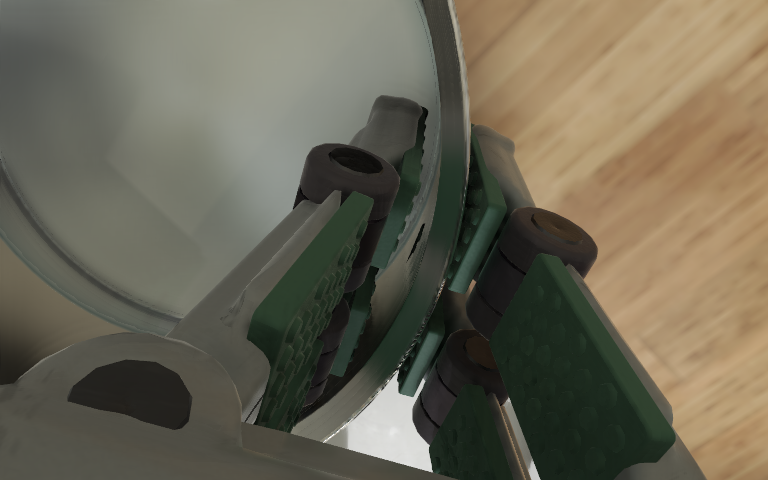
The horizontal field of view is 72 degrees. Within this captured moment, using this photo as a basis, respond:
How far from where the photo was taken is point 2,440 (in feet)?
0.102

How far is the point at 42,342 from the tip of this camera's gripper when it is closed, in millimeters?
131

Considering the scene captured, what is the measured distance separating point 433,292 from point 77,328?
0.144 metres

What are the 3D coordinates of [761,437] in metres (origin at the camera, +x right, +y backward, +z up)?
(0.216, -0.304, -0.113)

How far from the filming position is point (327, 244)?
2.57 inches

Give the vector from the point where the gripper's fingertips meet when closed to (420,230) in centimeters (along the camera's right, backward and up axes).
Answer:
(0.3, -1.6, 0.0)

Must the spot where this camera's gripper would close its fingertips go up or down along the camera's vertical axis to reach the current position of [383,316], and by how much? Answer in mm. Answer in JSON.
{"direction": "down", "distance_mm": 22}

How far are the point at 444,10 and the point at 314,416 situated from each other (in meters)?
0.091

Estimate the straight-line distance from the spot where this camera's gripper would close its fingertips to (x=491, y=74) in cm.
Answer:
15.6

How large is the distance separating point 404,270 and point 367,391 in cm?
4.0

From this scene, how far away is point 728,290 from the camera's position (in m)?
0.279

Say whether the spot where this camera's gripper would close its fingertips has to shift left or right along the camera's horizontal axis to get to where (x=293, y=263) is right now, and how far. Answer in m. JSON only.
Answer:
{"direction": "left", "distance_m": 0.017}

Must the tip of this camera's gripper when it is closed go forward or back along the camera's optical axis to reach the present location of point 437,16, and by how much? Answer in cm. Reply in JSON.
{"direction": "back", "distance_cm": 3.6}

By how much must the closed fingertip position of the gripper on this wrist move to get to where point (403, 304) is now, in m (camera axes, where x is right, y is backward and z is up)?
(-0.002, 0.015, -0.016)

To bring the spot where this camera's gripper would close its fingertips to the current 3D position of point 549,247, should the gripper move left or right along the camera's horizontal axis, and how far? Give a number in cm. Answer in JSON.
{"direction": "right", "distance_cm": 1.9}

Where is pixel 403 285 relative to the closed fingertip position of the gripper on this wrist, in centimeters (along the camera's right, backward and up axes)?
(-0.2, -0.2, -1.4)

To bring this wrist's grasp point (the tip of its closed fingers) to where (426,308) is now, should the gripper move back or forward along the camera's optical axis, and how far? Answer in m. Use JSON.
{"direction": "back", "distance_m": 0.022}

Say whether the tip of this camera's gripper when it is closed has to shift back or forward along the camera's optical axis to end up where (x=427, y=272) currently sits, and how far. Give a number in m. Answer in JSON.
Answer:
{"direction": "back", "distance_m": 0.021}

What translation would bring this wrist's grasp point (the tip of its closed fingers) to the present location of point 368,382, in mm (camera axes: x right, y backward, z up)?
(-10, 12, -34)

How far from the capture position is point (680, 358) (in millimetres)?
293
